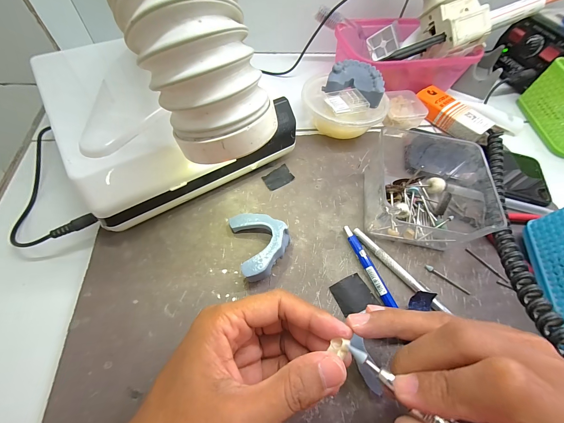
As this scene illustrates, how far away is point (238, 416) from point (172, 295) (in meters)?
0.121

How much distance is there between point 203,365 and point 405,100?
1.256ft

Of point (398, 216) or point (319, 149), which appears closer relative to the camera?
point (398, 216)

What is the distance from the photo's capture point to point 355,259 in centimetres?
22.9

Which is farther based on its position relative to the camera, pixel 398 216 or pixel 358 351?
pixel 398 216

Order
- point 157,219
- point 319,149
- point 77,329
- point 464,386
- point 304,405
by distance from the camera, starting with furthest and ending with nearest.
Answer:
1. point 319,149
2. point 157,219
3. point 77,329
4. point 304,405
5. point 464,386

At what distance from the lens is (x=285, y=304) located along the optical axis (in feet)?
0.475

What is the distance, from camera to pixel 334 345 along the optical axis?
0.137m

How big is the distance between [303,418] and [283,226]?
0.138 metres

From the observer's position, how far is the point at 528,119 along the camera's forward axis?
1.186ft

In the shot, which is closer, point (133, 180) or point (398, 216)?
point (133, 180)

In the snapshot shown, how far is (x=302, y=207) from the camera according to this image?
0.256 metres

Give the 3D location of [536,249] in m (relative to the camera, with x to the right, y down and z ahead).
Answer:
(0.237, 0.036, 0.228)

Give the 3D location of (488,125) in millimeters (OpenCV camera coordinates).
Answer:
(263, -110, 312)

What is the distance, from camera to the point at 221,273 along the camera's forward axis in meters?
0.215

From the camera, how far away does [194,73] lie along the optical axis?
111 mm

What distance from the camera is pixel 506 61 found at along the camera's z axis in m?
0.402

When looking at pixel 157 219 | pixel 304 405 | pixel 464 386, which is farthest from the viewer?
pixel 157 219

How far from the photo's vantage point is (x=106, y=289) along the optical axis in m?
0.197

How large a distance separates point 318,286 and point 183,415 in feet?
0.434

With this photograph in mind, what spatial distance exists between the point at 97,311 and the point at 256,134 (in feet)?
0.605

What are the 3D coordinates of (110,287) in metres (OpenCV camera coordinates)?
(-0.140, 0.062, 0.199)

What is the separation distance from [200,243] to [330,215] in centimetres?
13.0
